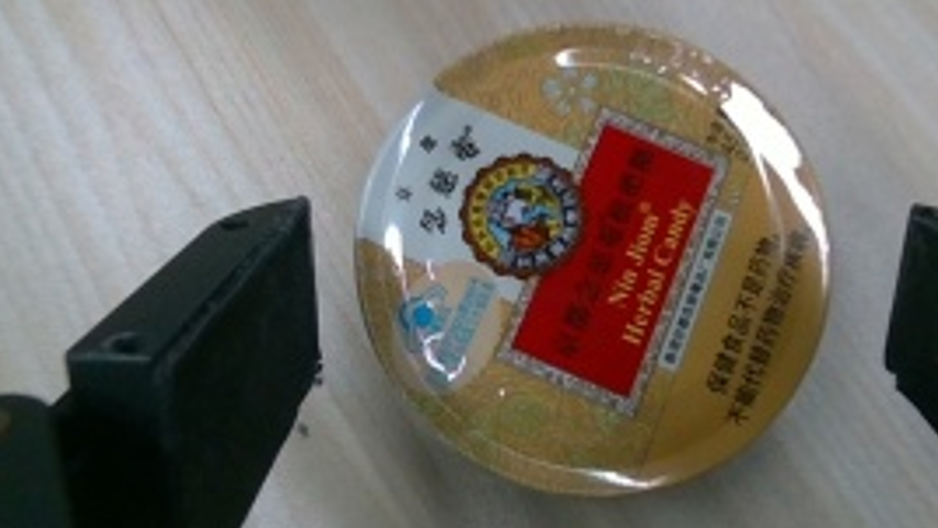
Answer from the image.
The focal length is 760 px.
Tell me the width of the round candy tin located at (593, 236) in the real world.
Roughly 68mm
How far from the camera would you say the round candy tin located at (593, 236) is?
Roughly 111mm
